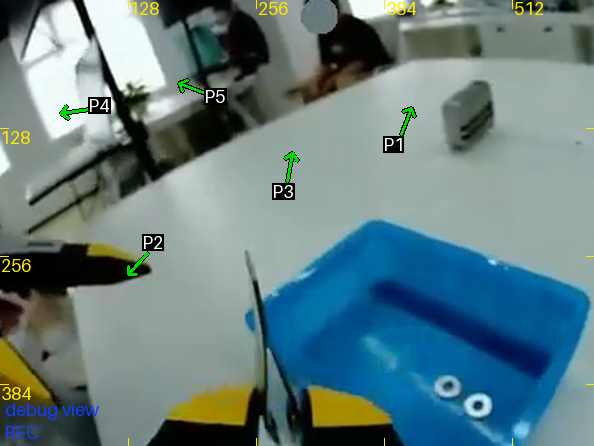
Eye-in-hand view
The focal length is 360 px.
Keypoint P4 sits 319.3cm from the camera.
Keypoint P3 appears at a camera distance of 61.3cm.
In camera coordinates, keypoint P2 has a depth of 22.9cm.
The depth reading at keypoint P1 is 64.2cm.
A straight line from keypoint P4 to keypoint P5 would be 145.2cm long.
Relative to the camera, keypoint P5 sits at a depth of 387.1cm.
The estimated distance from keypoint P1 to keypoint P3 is 25.0cm.
